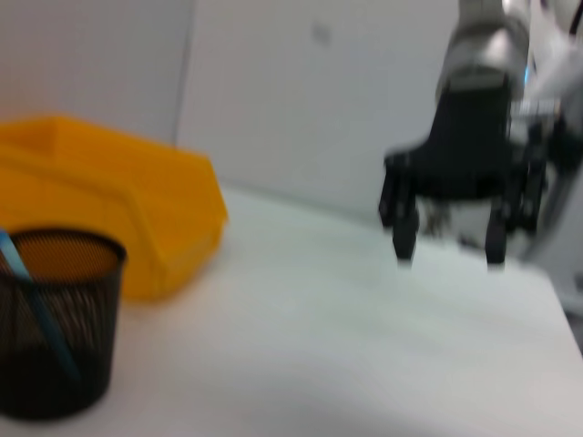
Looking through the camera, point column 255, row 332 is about forty-nine centimetres away.
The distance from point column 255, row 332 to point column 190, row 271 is nine centimetres.
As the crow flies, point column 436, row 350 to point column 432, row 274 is eighteen centimetres.
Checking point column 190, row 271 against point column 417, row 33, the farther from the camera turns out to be point column 417, row 33.
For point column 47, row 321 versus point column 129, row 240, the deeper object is point column 129, row 240.
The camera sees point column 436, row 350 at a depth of fifty-two centimetres.
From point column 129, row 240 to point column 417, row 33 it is fifty-one centimetres.
